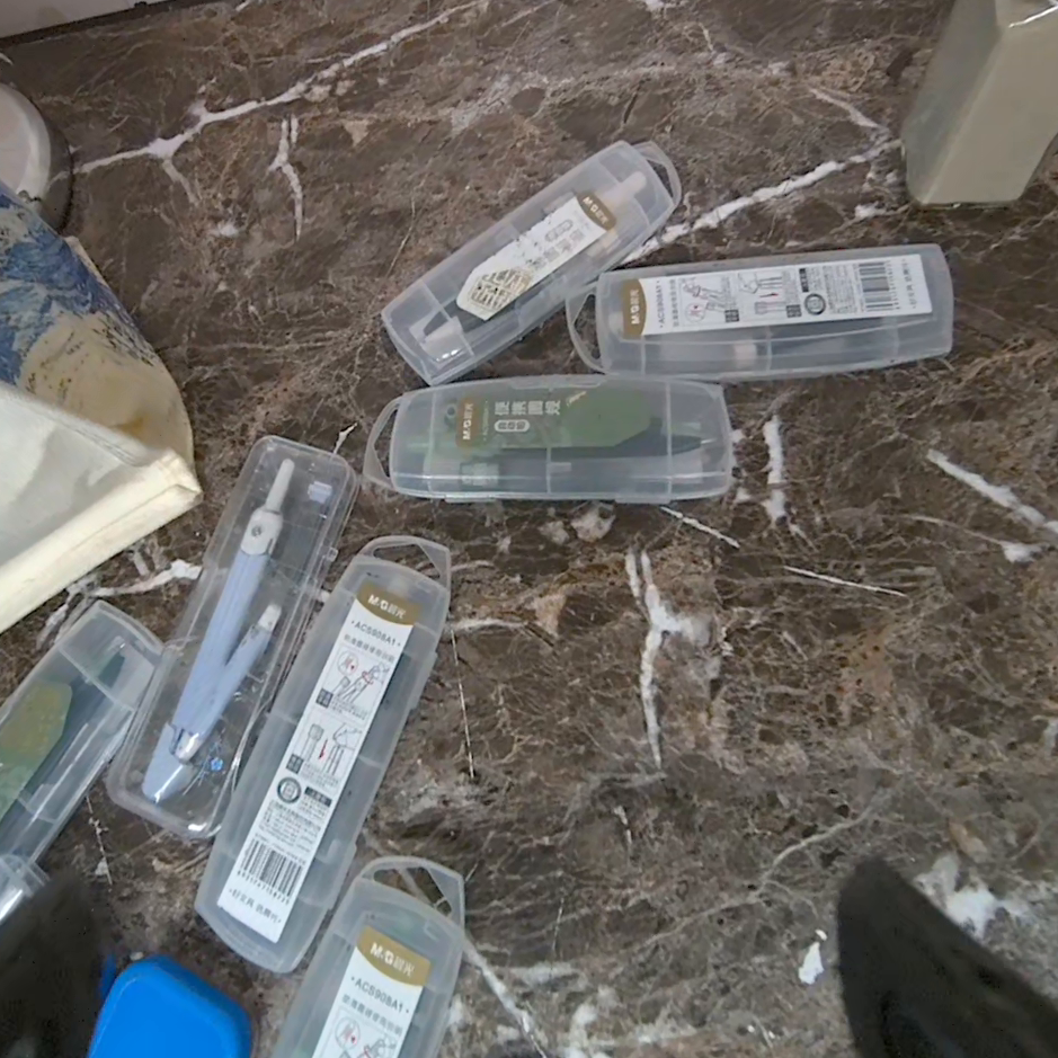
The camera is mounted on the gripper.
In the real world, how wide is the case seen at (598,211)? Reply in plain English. Something like 1.7 inches.
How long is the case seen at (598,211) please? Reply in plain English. 5.4 inches.
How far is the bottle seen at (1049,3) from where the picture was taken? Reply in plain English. That's 9.0 inches.
